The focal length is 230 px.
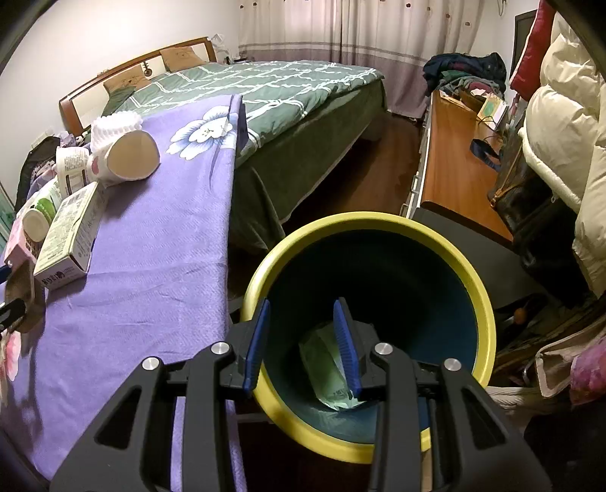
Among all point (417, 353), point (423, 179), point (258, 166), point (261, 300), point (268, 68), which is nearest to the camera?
point (261, 300)

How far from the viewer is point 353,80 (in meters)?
1.14

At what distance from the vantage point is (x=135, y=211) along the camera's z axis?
0.19 metres

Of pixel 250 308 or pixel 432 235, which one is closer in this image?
pixel 250 308

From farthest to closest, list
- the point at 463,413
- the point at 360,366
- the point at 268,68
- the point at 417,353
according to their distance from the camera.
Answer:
the point at 268,68
the point at 417,353
the point at 360,366
the point at 463,413

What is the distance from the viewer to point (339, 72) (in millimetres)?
1291

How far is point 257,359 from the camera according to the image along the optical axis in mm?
83

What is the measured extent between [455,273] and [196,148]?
1.085 ft

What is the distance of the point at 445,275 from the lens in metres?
0.22

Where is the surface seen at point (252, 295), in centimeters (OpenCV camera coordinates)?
(-3.9, 3.9, 18.4)

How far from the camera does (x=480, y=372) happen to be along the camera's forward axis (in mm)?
133

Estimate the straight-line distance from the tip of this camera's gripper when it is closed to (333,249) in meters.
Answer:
0.13

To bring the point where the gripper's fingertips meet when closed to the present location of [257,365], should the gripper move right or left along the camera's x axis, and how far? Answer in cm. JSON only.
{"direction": "left", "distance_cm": 1.8}

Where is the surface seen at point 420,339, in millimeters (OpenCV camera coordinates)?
(151, 116, 250)

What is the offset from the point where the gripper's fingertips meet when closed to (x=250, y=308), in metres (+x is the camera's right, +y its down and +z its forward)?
(-0.040, 0.011, 0.046)

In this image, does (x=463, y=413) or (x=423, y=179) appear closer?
(x=463, y=413)

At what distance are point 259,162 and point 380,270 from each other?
0.52 metres

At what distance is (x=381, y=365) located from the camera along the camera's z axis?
0.234 ft

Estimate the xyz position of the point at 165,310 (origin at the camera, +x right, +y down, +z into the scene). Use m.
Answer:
(-0.085, 0.039, 0.125)

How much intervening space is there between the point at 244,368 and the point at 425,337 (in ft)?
0.83

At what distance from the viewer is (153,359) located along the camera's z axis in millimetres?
67

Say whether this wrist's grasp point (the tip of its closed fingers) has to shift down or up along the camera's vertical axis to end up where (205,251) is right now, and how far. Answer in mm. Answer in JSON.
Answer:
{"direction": "up", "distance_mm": 34}

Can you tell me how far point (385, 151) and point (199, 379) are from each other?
80.13 inches

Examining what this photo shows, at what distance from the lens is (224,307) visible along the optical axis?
0.13 m

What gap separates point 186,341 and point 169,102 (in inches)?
63.84

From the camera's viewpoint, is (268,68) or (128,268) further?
(268,68)

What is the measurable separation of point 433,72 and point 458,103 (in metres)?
0.55
